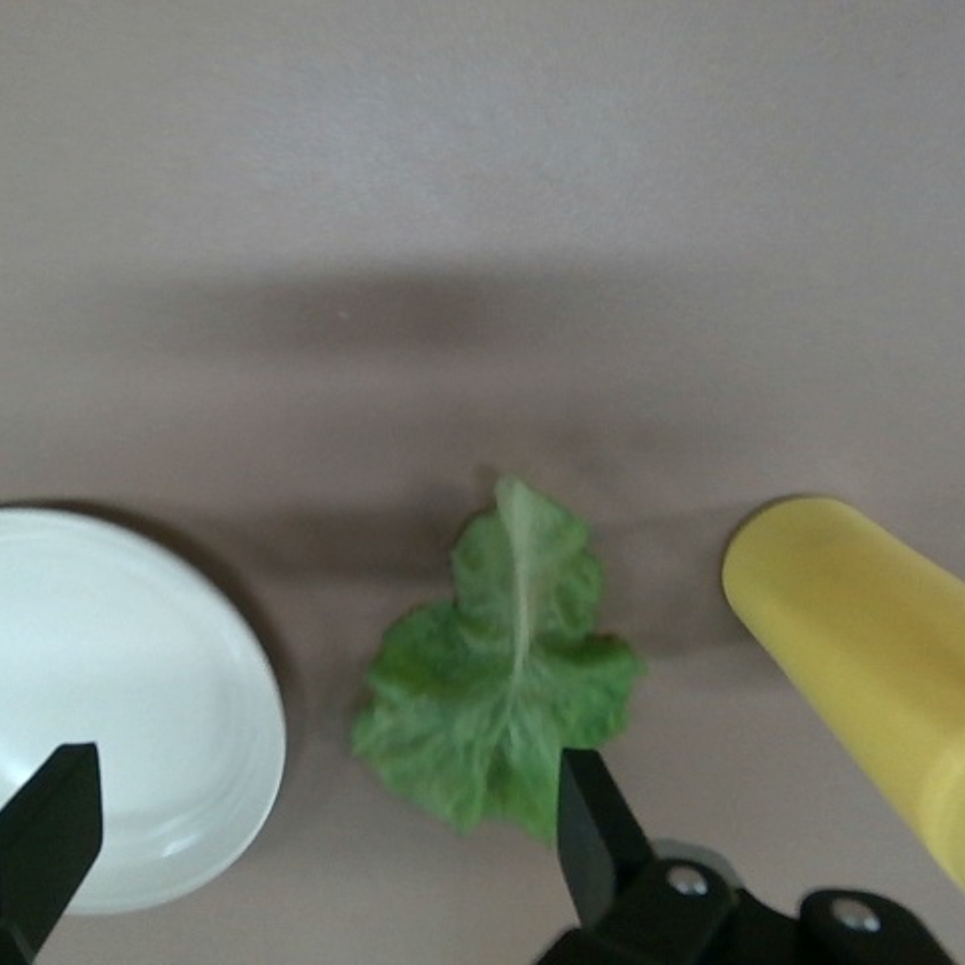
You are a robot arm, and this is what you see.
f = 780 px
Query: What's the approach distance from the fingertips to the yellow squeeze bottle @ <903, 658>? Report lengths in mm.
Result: About 55 mm.
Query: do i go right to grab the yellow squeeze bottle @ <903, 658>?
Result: Yes.
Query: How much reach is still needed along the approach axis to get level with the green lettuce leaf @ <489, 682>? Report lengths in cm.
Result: Still 15.6 cm.
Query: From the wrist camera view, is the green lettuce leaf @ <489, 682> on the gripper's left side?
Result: No.
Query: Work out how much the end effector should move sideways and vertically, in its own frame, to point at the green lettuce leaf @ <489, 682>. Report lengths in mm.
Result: You'd move 54 mm to the right and 41 mm down.
